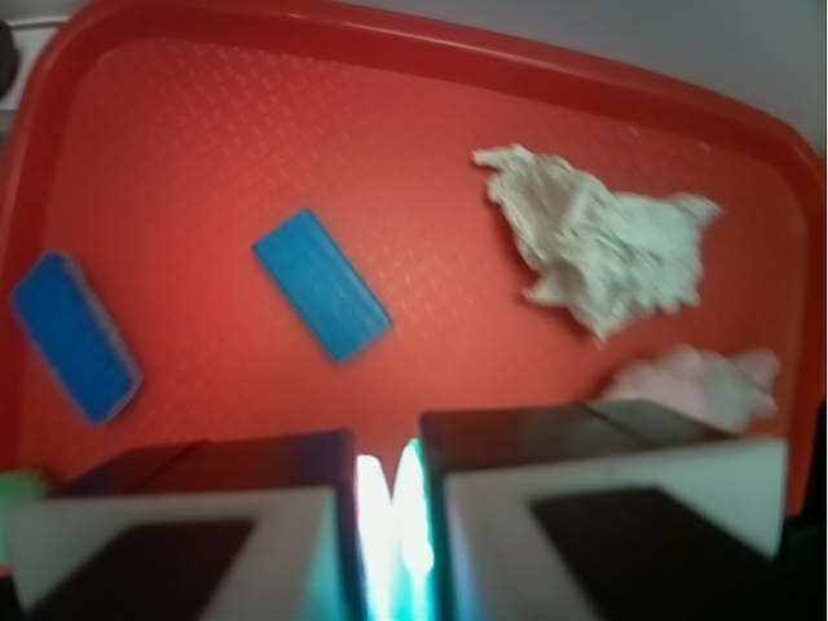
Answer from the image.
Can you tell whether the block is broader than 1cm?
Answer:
yep
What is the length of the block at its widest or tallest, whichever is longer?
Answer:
6.1cm
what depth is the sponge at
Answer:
16.6cm
